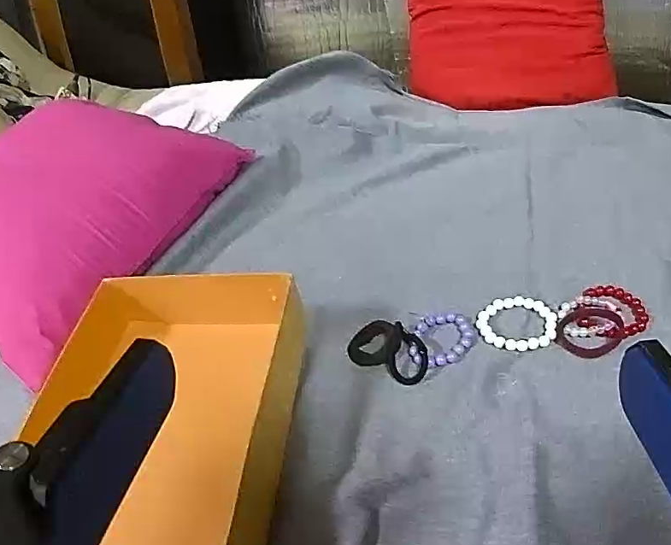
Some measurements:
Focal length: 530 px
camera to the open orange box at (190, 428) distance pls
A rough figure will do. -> 398 mm
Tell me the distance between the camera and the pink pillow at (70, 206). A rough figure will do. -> 522 mm
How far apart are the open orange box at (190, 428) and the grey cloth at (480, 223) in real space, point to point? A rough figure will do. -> 362 mm
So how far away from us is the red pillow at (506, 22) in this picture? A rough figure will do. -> 868 mm
